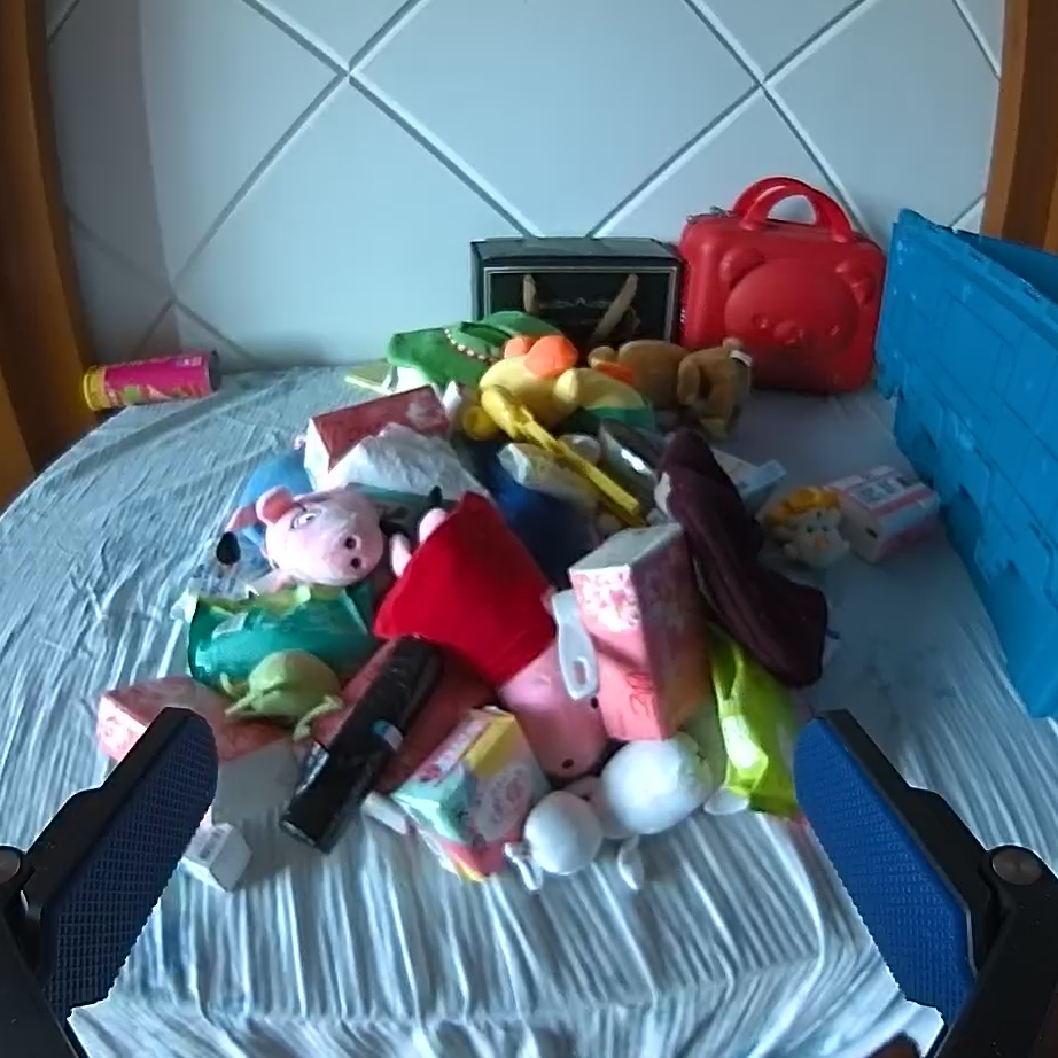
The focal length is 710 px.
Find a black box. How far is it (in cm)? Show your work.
Position in the image: (575, 281)
Edge pixels: (471, 295), (679, 293)
Size in pixels = sqrt((679 - 471)^2 + (295 - 293)^2) = 208 px
Physical size ≈ 27.6 cm
Distance = focal length * physical size / size in pixels = 710 * 27.6 / 208 = 94.2 cm
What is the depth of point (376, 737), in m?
0.387
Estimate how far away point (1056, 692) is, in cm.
43.3
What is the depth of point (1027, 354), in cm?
43.7
